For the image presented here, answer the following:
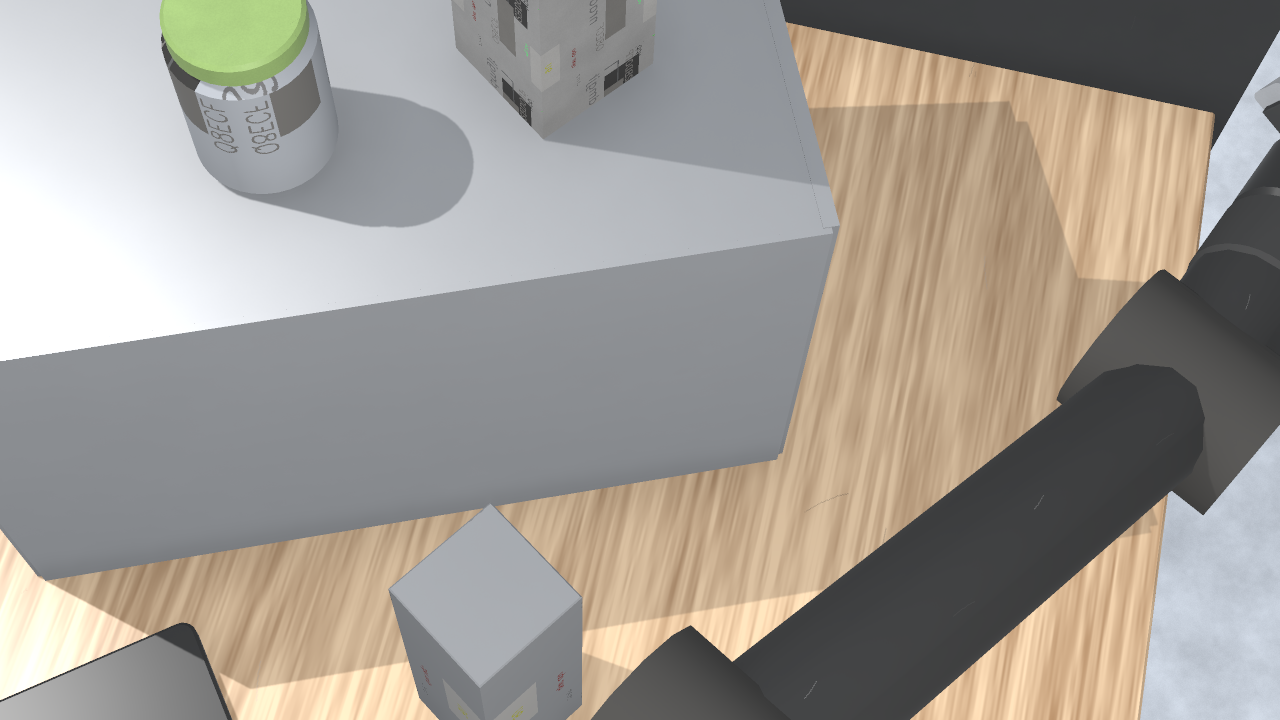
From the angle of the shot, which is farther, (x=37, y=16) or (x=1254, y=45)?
(x=1254, y=45)

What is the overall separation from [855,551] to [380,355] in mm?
359

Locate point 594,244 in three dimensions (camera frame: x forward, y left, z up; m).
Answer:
(0.921, 0.022, 0.056)

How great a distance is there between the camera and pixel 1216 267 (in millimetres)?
913

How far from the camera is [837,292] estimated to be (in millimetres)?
1242

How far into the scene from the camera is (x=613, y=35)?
0.914 metres

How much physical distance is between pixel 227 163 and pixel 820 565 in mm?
459

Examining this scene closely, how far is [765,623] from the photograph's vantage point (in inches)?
45.04

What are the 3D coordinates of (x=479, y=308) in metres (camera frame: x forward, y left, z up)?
(0.928, 0.079, 0.025)

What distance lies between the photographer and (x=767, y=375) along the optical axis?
3.506 feet

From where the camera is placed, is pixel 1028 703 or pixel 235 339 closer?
pixel 235 339

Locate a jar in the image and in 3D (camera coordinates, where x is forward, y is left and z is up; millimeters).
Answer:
[252,89], at (846, 173, 121)

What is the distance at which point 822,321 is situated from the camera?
4.045 feet

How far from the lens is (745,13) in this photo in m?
0.982

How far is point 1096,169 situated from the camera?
1289mm

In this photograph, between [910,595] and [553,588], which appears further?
[553,588]

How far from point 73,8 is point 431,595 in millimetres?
353

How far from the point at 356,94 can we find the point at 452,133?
0.054 metres
